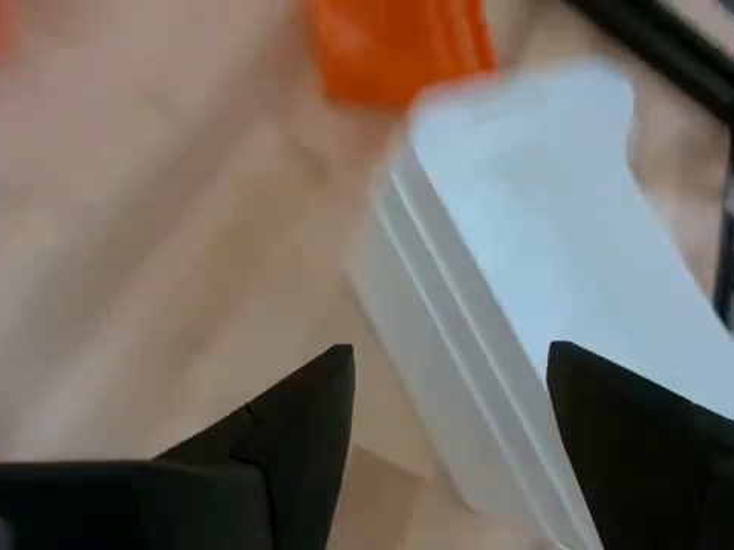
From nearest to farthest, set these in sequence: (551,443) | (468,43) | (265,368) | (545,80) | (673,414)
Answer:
(673,414) → (551,443) → (545,80) → (265,368) → (468,43)

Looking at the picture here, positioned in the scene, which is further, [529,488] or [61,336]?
[61,336]

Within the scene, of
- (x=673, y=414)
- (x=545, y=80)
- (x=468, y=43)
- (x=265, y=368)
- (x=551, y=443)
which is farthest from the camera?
(x=468, y=43)

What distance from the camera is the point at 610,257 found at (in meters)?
0.273

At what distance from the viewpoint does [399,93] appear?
34.1 cm

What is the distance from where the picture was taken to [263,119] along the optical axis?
32.3 cm

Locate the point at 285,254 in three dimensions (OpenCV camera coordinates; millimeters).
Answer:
(-47, -12, 296)

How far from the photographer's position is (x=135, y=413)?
9.64 inches

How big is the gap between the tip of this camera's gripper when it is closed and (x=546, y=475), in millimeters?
114

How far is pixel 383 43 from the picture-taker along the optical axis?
14.50 inches

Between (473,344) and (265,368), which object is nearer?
(473,344)

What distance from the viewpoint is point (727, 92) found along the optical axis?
0.487 m

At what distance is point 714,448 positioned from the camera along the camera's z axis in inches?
2.28

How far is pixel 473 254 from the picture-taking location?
18.2 centimetres

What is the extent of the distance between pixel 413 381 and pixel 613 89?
189 millimetres

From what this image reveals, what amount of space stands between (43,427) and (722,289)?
1.627ft

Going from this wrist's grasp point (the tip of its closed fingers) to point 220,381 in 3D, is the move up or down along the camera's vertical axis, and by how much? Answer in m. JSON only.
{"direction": "down", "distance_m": 0.035}

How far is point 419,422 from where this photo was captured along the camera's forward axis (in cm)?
28.6

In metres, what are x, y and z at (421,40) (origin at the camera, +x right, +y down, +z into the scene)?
(0.042, -0.177, 0.373)

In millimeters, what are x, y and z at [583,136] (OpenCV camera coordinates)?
(114, -73, 252)

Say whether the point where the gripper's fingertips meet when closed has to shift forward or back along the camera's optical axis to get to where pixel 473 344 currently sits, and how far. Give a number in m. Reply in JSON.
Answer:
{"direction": "forward", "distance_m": 0.094}

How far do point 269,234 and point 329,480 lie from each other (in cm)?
22.5

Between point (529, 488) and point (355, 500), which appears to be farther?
point (355, 500)

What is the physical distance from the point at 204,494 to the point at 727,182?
1.890 feet

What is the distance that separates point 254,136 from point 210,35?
78 millimetres

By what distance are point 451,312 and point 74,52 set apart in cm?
26.5

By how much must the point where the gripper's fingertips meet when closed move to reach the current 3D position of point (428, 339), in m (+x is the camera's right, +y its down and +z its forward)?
(0.012, 0.011, 0.129)
